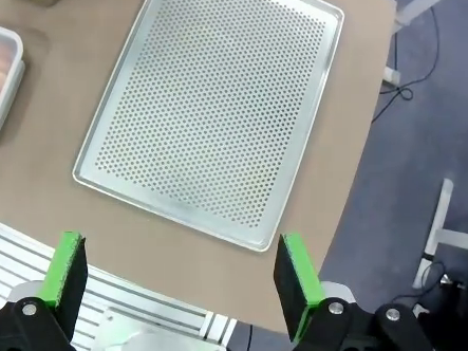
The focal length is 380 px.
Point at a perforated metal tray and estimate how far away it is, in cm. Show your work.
Pixel: (199, 132)
Endpoints: (118, 60), (309, 133)
Size in the image = √((309 − 118)² + (133 − 60)²) = 204 px
Real size ≈ 30.9 cm
Distance from the camera = focal length × real size ÷ size in the image = 380 × 30.9 ÷ 204 = 57.6 cm
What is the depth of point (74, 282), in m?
0.112
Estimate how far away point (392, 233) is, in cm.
142.3
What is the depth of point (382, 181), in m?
1.434
